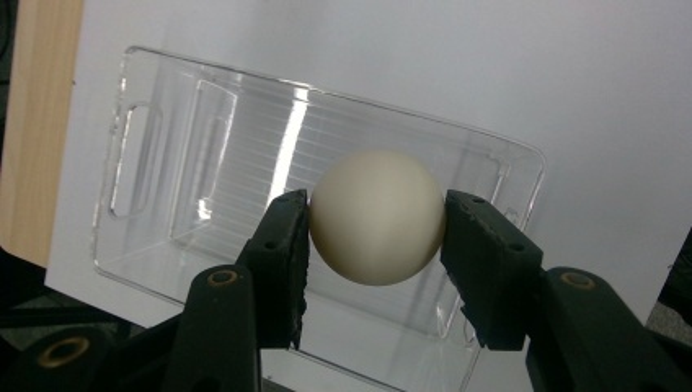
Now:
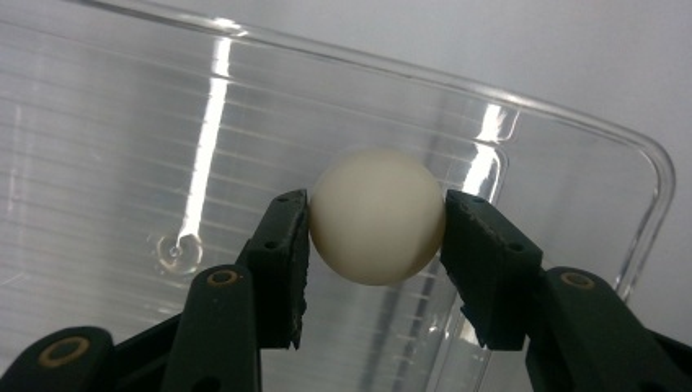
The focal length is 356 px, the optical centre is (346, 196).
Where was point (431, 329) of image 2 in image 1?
hidden
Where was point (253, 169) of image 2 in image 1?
hidden
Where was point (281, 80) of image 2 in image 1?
[380, 115]
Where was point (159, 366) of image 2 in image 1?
on the gripper
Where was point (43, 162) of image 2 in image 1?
[251, 154]
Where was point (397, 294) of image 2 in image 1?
hidden
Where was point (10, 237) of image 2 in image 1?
[229, 194]
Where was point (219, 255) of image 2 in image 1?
hidden
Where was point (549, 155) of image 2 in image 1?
[537, 163]
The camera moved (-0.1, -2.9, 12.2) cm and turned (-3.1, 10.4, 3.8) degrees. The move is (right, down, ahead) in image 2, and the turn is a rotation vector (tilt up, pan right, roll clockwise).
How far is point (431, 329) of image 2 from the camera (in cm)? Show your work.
In image 1: hidden, so can't triangulate
Estimated depth ≈ 17.0 cm
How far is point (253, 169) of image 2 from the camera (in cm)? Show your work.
In image 1: hidden, so can't triangulate
Estimated depth ≈ 15.6 cm
